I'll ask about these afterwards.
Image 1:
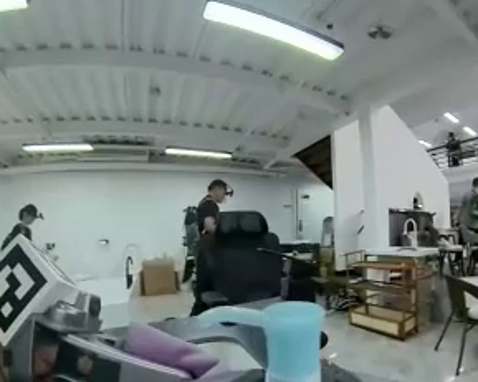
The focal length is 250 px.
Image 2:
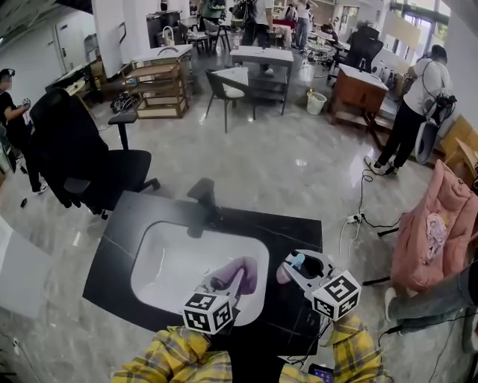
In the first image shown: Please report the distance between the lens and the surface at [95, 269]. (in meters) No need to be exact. Approximately 4.6 m.
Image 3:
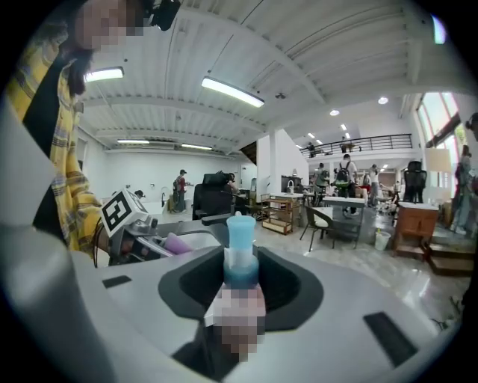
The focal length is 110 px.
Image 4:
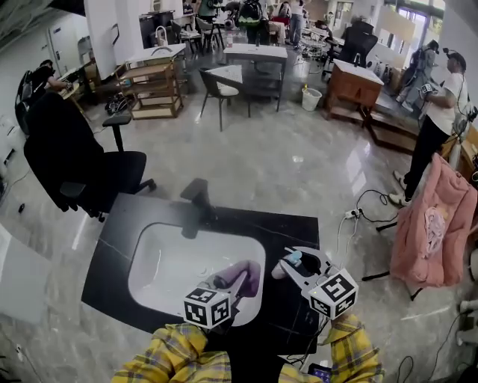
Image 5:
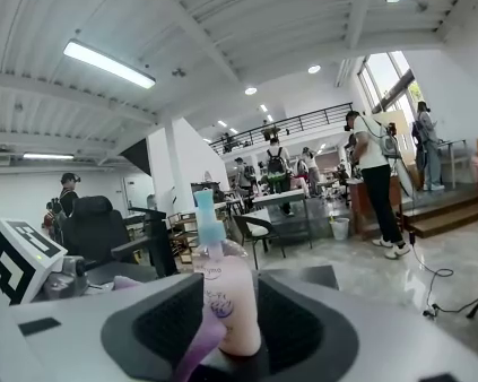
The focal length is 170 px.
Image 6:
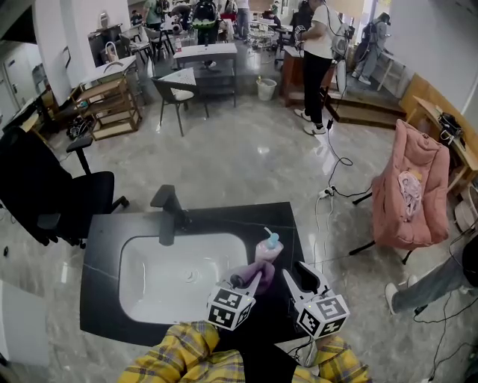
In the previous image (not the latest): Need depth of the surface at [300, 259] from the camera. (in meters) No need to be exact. That's 1.9 m.
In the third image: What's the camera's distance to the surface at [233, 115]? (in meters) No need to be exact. About 2.7 m.
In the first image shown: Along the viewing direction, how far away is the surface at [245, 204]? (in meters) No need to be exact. Somewhere near 5.4 m.
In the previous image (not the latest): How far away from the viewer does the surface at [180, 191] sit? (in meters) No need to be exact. It's about 3.1 m away.
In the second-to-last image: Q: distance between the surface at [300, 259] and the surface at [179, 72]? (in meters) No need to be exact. Somewhere around 2.7 m.
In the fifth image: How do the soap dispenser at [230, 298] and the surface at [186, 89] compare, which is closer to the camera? the soap dispenser at [230, 298]
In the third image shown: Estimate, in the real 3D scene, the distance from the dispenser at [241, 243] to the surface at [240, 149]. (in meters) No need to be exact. Roughly 5.2 m in a straight line.
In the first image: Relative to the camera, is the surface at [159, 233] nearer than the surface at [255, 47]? No
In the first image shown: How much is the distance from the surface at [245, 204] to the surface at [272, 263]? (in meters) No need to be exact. They're about 3.9 m apart.
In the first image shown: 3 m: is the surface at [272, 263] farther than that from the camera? No
